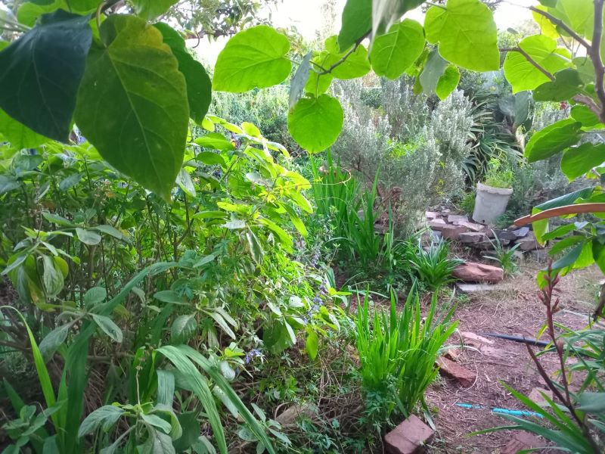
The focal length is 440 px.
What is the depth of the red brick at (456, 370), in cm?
242.8
